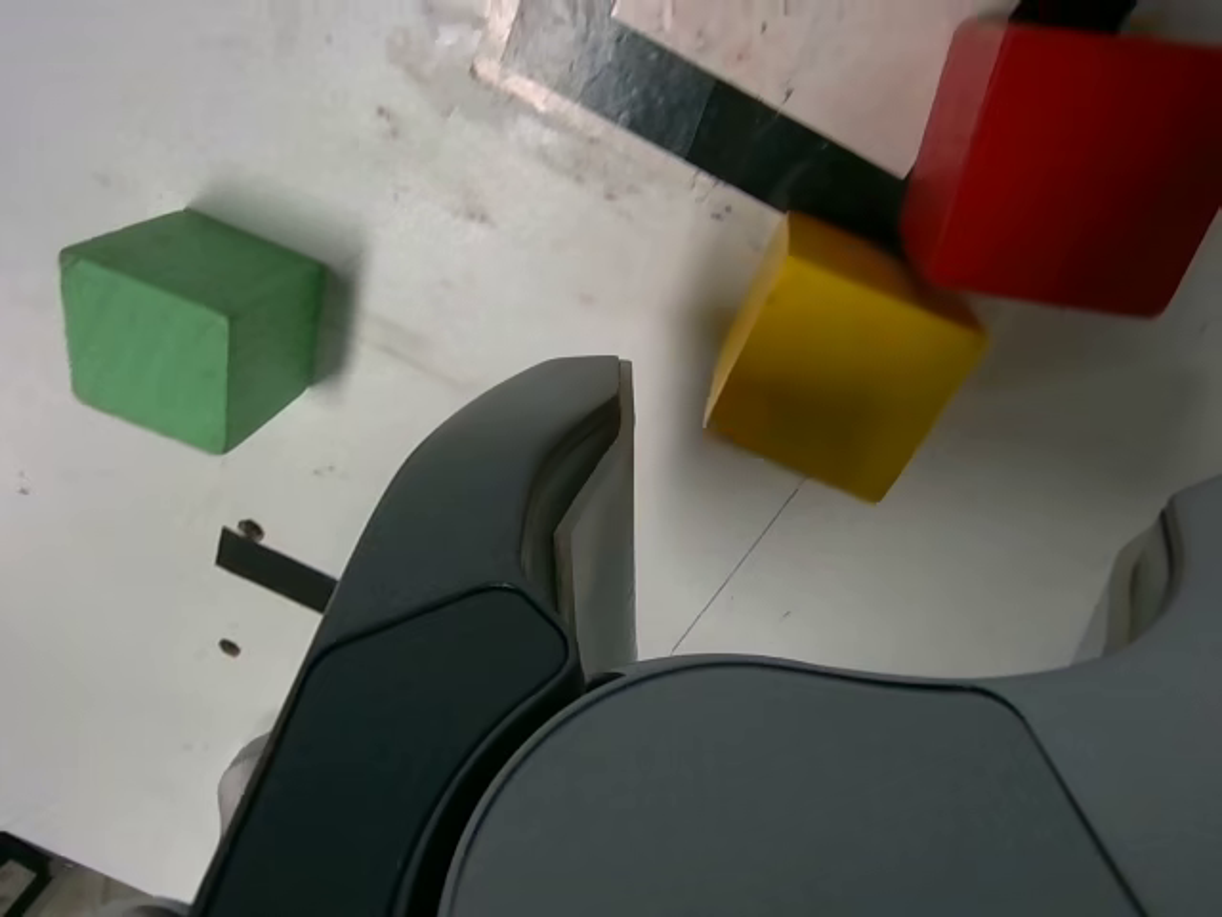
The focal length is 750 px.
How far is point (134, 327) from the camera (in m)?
0.166
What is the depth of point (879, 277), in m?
0.140
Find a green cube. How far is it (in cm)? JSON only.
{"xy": [182, 325], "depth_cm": 16.4}
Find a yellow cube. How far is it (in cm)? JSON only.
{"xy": [841, 373], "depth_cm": 14.1}
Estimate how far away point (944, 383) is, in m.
0.138
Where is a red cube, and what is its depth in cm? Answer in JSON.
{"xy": [1070, 161], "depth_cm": 11.7}
